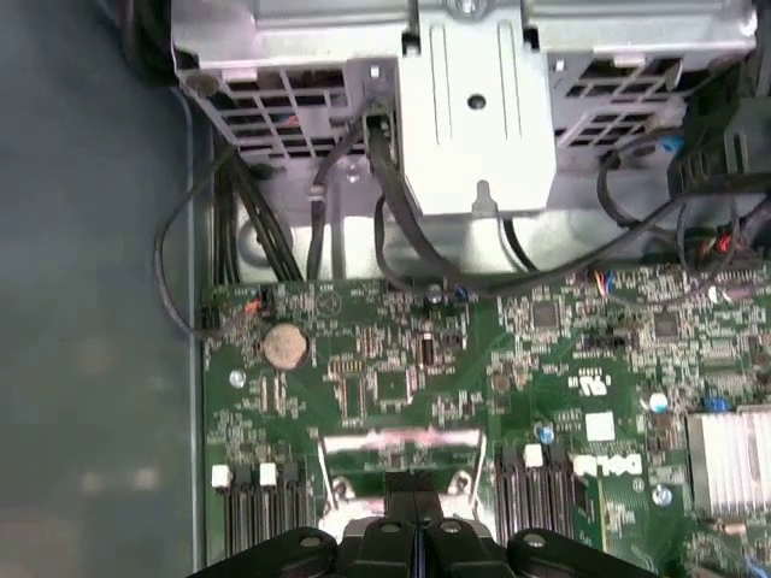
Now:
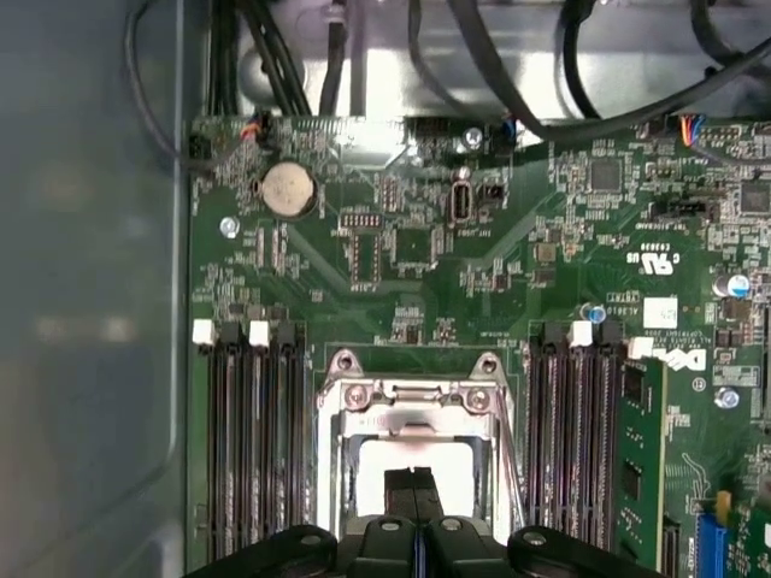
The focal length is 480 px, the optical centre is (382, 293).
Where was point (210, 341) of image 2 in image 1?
[226, 483]
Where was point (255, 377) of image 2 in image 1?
[265, 510]
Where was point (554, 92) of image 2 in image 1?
[499, 245]
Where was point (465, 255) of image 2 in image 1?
[435, 390]
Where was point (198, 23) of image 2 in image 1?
[203, 203]
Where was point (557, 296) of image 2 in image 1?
[513, 419]
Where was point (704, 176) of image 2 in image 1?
[623, 311]
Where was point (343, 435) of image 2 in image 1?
hidden
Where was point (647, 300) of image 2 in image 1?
[588, 416]
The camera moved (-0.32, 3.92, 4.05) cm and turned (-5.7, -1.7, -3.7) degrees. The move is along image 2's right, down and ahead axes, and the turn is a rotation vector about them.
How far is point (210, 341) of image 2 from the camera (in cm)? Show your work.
Same point in image 1: (226, 483)
Lens distortion: small
Corrected for the turn = (226, 483) rotated by (5.7, 1.7, 3.7) degrees = (236, 419)
Shift in y = 419 − 341 = 78 px
Pixels from centre = 419 − 293 = 126 px
Depth = (focal length × move down − pixels from centre × move ahead) / shift = (480 × 3.92 − 126 × 4.05) / 78 = (1881.6 − 510.3) / 78 = 1371.3 / 78 = 17.6 cm
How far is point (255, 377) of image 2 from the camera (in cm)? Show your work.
Same point in image 1: (265, 510)
Lens distortion: small
Corrected for the turn = (265, 510) rotated by (5.7, 1.7, 3.7) degrees = (272, 446)
Shift in y = 446 − 377 = 69 px
Pixels from centre = 446 − 293 = 153 px
Depth = (focal length × move down − pixels from centre × move ahead) / shift = (480 × 3.92 − 153 × 4.05) / 69 = (1881.6 − 619.65) / 69 = 1261.95 / 69 = 18.3 cm
